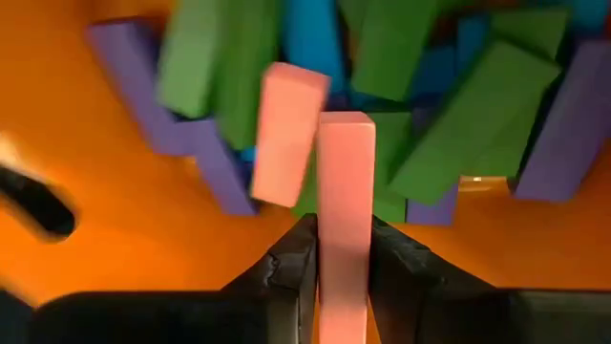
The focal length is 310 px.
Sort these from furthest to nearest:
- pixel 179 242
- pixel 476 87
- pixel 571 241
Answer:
pixel 179 242
pixel 571 241
pixel 476 87

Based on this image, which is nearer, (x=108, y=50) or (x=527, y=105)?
(x=527, y=105)

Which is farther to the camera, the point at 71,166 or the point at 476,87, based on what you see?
the point at 71,166

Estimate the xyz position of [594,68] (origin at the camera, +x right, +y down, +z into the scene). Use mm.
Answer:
(95, -36, 104)

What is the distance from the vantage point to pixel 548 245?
0.141 metres

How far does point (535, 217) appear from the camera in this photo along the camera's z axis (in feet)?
0.491

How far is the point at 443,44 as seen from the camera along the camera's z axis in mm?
113

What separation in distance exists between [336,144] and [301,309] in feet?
0.128

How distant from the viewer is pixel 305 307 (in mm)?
69

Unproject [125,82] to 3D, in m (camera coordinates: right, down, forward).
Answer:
(-0.100, -0.049, 0.165)

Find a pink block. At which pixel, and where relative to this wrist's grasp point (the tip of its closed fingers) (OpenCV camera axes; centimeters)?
(345, 206), offset (-0.2, -1.0, -2.6)

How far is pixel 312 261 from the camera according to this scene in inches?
3.12

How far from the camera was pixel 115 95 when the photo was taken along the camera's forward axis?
0.173m

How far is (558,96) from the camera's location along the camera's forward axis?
4.36 inches

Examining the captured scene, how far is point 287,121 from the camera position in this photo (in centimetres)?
12.8

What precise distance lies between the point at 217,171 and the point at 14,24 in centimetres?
10.8

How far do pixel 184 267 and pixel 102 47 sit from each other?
12.9cm

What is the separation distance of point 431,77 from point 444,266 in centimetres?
7.8
